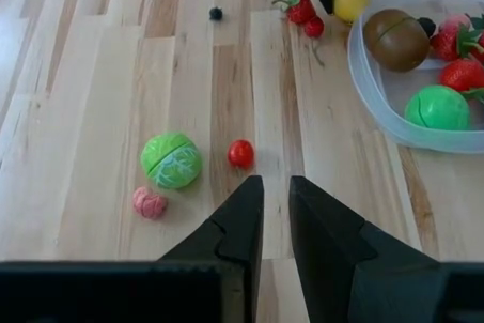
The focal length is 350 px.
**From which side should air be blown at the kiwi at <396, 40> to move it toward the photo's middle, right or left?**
Right

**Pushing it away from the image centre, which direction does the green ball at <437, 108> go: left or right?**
Right

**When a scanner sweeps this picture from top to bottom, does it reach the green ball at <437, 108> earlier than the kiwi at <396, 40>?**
No

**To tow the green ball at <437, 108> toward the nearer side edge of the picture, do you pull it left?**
No

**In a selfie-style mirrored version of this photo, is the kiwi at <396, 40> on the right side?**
No

